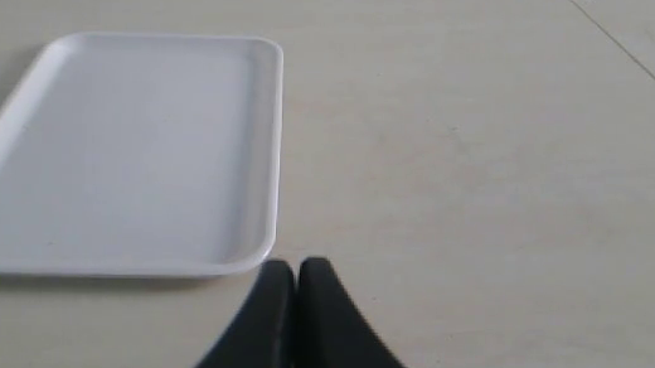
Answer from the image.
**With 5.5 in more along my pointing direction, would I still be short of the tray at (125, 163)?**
yes

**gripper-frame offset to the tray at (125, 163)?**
112 mm left / 86 mm down / 276 mm forward

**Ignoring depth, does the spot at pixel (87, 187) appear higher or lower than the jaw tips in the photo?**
higher

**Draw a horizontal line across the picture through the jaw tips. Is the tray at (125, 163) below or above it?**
above

